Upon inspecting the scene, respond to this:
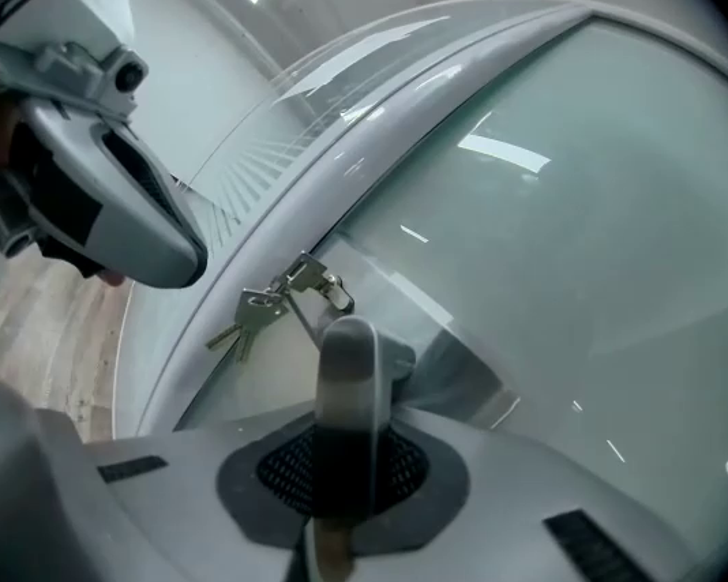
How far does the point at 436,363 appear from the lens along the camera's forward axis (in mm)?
88

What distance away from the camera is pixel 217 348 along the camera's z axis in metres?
0.180

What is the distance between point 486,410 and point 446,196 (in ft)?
0.503

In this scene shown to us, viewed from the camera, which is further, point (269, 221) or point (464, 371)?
point (269, 221)

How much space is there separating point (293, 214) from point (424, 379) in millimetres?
160

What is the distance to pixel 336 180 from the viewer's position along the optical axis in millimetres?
169

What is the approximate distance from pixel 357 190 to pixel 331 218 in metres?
0.037

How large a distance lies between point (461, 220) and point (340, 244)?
0.330 feet

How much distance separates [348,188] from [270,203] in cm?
7.4

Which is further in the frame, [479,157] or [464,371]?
[479,157]

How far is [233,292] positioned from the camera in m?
0.170

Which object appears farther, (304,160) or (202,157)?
(202,157)

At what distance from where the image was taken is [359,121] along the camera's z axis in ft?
0.555

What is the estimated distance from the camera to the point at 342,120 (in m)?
0.178

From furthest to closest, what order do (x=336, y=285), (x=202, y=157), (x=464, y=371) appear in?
1. (x=202, y=157)
2. (x=336, y=285)
3. (x=464, y=371)

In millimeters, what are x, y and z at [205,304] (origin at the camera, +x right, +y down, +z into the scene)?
(-162, 13, 174)

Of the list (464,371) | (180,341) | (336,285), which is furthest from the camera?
(180,341)

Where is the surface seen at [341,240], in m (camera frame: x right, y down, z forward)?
(-0.020, -0.045, 0.178)

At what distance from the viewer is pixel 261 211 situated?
0.175 meters

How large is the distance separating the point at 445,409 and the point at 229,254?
0.701 ft

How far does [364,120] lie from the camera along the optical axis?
167 millimetres

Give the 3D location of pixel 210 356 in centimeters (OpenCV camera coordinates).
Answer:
(-16.6, 7.1, 18.1)

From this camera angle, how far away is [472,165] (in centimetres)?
15.7
